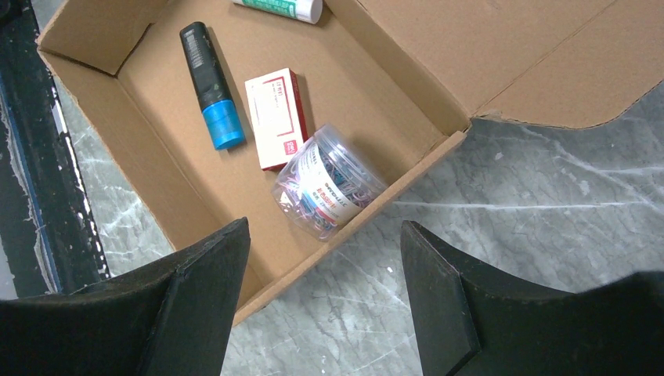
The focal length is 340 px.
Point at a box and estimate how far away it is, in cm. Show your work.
Pixel: (272, 89)
Opposite edges: (251, 124), (303, 114)
Size in pixels = √((303 − 251)² + (124 − 114)²) = 53 px
Real size ≈ 4.0 cm
Depth = focal length × real size / size in pixels = 340 × 4.0 / 53 = 25.7 cm
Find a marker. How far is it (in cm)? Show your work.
Pixel: (211, 86)
Opposite edges: (195, 90), (225, 80)
Size in pixels = √((225 − 195)² + (90 − 80)²) = 32 px
Real size ≈ 2.5 cm
Depth = focal length × real size / size in pixels = 340 × 2.5 / 32 = 26.6 cm
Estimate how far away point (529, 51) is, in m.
0.17
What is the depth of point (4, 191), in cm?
34.3
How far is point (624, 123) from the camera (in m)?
0.21
